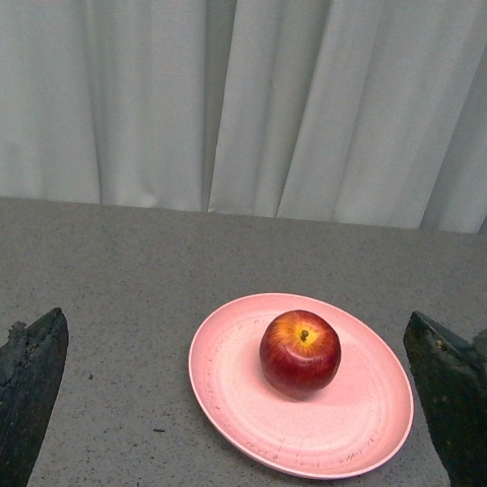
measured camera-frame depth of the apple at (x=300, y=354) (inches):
14.9
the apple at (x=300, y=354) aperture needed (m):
0.076
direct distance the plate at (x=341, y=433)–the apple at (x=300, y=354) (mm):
86
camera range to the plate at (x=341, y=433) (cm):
38.1
